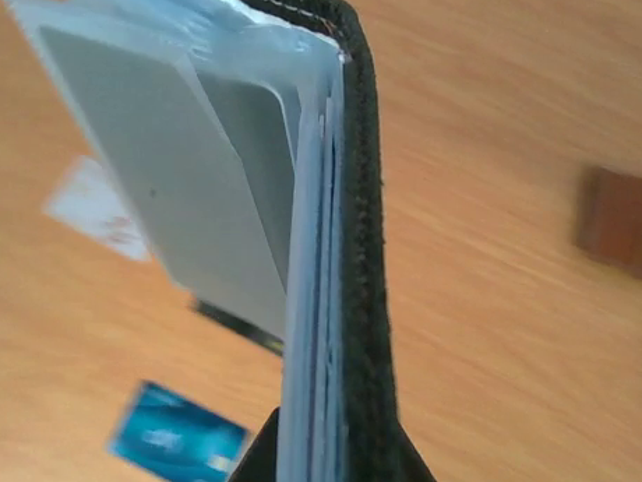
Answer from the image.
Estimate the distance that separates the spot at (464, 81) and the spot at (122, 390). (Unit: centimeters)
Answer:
About 35.9 cm, straight-line.
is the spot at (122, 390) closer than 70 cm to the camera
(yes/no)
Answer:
Yes.
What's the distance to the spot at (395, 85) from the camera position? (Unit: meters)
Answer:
0.454 m from the camera.
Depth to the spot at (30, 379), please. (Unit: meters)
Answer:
About 0.387 m.
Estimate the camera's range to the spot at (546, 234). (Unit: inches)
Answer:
About 16.7 in.
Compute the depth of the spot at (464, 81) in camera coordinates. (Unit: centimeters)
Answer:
Approximately 45.6 cm.
